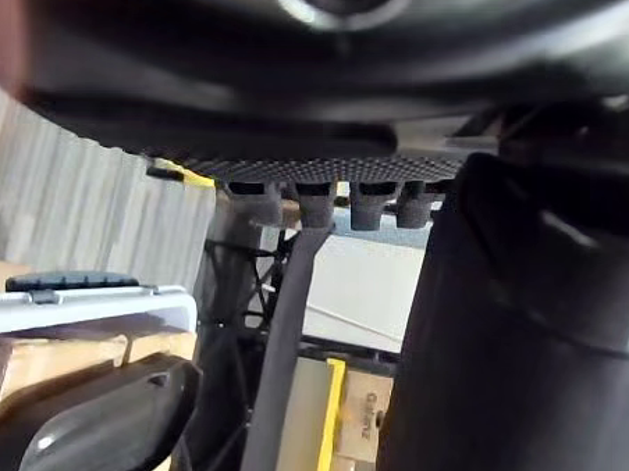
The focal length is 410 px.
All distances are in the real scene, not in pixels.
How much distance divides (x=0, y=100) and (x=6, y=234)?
0.273m

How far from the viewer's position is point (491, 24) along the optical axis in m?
0.042

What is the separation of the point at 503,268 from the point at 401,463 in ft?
0.113

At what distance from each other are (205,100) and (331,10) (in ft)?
0.063

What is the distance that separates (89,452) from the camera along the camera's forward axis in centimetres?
39.3

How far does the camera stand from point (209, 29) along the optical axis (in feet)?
0.156

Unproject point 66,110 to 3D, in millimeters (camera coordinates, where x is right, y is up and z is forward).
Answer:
(-34, 17, 60)

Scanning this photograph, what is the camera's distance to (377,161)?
0.071m

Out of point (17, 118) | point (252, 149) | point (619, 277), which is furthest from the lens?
point (17, 118)

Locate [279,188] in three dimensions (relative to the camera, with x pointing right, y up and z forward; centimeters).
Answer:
(-0.9, 1.2, 10.8)

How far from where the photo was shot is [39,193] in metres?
1.013

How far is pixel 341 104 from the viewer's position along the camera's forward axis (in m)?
0.052

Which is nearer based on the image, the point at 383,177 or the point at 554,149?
the point at 554,149

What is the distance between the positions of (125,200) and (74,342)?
1.007m

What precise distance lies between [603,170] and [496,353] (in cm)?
2.4

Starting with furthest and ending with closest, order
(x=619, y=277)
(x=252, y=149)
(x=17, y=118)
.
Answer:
(x=17, y=118)
(x=252, y=149)
(x=619, y=277)

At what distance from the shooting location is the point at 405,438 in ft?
0.196

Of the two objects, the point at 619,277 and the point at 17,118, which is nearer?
the point at 619,277

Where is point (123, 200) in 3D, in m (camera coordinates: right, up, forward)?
(-0.579, 0.103, 1.318)

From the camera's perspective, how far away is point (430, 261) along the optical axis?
0.059 m

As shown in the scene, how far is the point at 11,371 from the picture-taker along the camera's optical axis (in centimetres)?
33.6

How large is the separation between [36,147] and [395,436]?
1144mm
